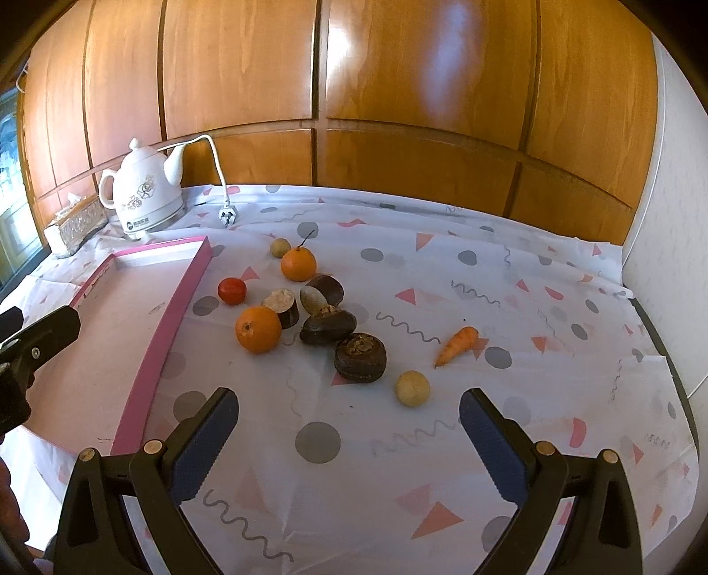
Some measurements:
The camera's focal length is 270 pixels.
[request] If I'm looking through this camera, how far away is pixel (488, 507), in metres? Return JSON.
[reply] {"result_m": 0.129}
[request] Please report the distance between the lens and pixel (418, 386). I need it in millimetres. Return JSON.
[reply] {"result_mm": 190}
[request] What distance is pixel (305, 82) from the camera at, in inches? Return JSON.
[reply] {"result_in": 14.0}
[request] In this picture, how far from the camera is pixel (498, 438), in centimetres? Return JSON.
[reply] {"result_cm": 7.1}
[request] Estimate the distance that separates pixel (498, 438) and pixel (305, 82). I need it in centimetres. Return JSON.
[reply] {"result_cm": 54.2}
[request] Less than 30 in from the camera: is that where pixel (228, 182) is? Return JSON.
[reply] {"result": true}
